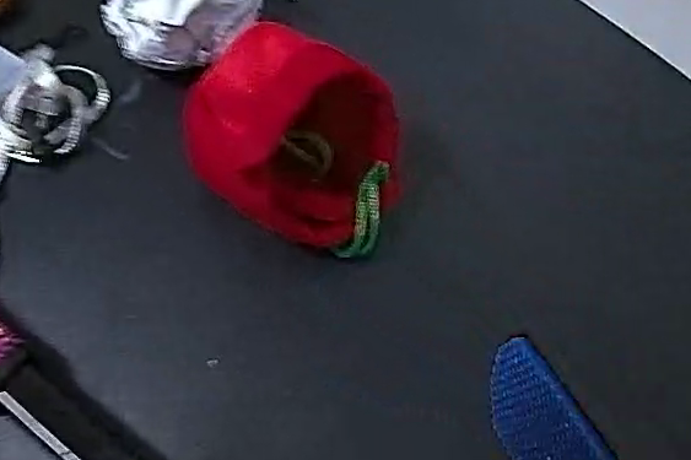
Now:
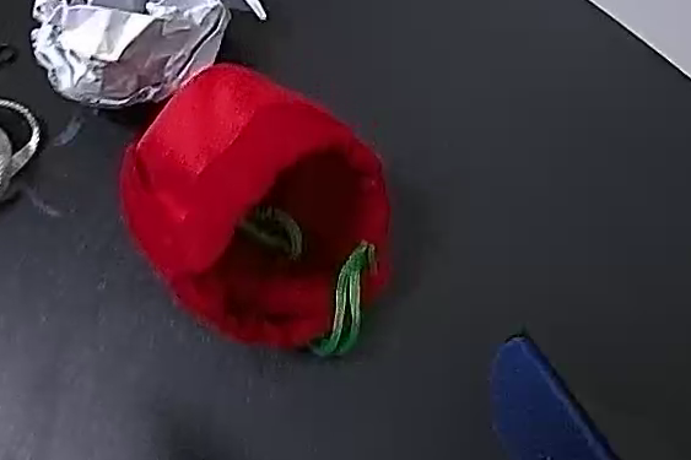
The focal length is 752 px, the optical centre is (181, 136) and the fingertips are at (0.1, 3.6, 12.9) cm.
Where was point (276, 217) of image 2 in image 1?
[309, 138]
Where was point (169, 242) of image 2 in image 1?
[227, 154]
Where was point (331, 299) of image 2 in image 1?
[354, 208]
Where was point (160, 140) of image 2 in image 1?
[218, 75]
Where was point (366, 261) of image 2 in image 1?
[382, 177]
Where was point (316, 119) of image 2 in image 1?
[340, 58]
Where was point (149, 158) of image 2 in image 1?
[209, 91]
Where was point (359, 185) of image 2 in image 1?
[375, 110]
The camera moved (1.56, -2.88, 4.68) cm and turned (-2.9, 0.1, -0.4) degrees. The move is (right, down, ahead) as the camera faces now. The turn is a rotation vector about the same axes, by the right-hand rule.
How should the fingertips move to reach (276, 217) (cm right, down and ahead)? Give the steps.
In image 1: (309, 138)
Lens distortion: small
Corrected for the turn = (309, 138) rotated by (2.9, -0.1, 0.4) degrees = (308, 101)
Parallax in y = 101 - 217 = -116 px
Pixels from centre = 101 - 136 = -35 px
Depth = (focal length * move down - pixels from centre * move ahead) / parallax = (752 * (-2.88) - (-35) * 4.68) / (-116) = (-2165.76 - (-163.8)) / (-116) = -2001.96 / (-116) = 17.3 cm
Right of the camera = (x - centre x) * depth / focal length = (276 - 181) * 17.3 / 752 = 2.2 cm
Down from the camera = (y - centre y) * depth / focal length = (217 - 136) * 17.3 / 752 = 1.9 cm
Offset = (right, down, depth) - fingertips = (2.2, 1.9, 17.3) - (0.1, 3.6, 12.9) = (2.1, -1.7, 4.4) cm
Between the fingers? no
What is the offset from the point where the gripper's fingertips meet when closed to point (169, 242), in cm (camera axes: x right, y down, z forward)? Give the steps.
In image 1: (227, 154)
Lens distortion: small
Corrected for the turn = (227, 154) rotated by (2.9, -0.1, 0.4) degrees = (226, 116)
Parallax in y = 116 - 242 = -126 px
Pixels from centre = 116 - 136 = -20 px
Depth = (focal length * move down - pixels from centre * move ahead) / parallax = (752 * (-2.88) - (-20) * 4.68) / (-126) = (-2165.76 - (-93.6)) / (-126) = -2072.16 / (-126) = 16.4 cm
Right of the camera = (x - centre x) * depth / focal length = (169 - 181) * 16.4 / 752 = -0.3 cm
Down from the camera = (y - centre y) * depth / focal length = (242 - 136) * 16.4 / 752 = 2.3 cm
Offset = (right, down, depth) - fingertips = (-0.3, 2.3, 16.4) - (0.1, 3.6, 12.9) = (-0.4, -1.3, 3.5) cm
Between the fingers? no
